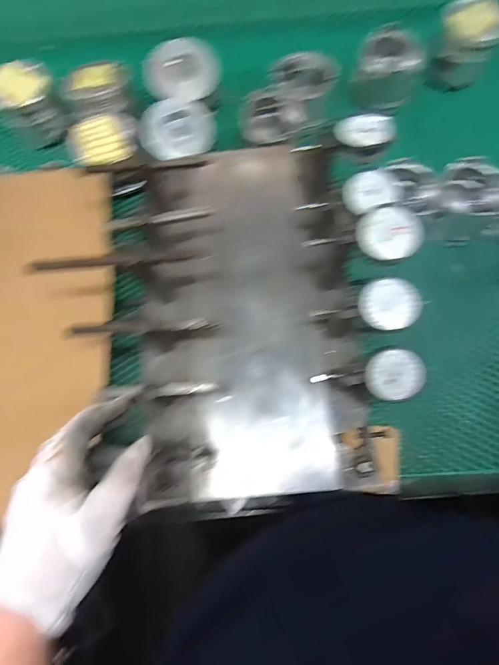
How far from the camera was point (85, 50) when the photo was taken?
74.8 centimetres

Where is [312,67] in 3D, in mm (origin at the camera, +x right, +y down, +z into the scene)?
(104, -439, 634)

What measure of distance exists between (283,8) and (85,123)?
466 mm

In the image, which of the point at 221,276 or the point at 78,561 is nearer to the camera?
the point at 78,561

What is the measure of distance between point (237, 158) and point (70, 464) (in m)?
0.387

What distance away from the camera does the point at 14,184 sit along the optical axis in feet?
1.840

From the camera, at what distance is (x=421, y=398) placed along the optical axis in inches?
21.27

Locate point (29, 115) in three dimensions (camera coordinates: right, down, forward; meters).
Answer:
(-0.365, -0.360, 0.634)

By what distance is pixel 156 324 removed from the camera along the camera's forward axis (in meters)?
0.382

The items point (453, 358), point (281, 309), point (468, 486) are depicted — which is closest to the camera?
point (281, 309)

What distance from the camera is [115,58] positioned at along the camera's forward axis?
77.4 cm

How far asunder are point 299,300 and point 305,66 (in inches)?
17.80

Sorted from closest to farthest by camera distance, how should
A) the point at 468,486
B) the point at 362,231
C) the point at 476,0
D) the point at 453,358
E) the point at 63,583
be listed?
the point at 63,583 < the point at 362,231 < the point at 468,486 < the point at 453,358 < the point at 476,0

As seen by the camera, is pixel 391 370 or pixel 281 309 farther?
pixel 281 309

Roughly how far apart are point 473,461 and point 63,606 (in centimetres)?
51.7

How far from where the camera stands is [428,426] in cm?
53.4

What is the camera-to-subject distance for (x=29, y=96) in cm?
61.9

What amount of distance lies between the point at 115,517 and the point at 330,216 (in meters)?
0.368

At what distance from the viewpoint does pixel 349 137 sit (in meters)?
0.395

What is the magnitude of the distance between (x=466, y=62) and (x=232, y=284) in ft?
2.053

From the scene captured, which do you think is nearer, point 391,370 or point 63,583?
point 63,583

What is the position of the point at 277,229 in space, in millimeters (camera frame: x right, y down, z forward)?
(34, -125, 464)

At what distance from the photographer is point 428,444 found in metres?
0.527
